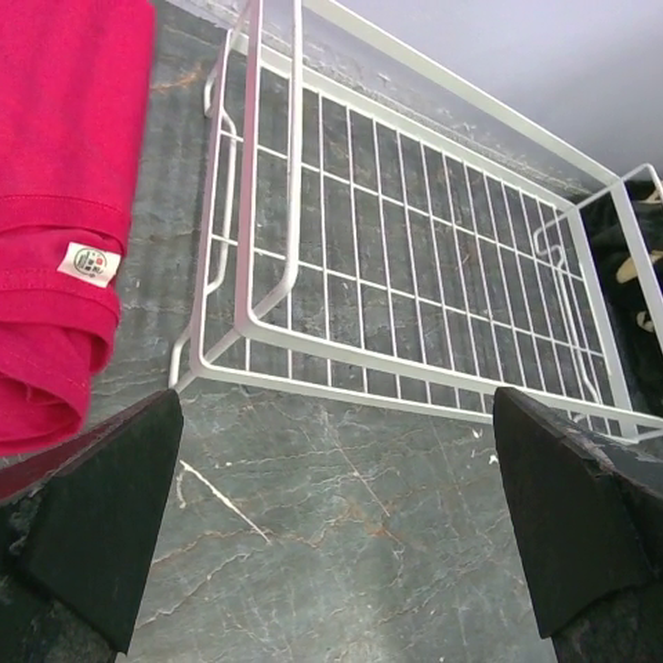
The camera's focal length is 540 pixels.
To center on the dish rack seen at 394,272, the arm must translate right.
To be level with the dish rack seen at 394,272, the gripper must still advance 0.249 meters.
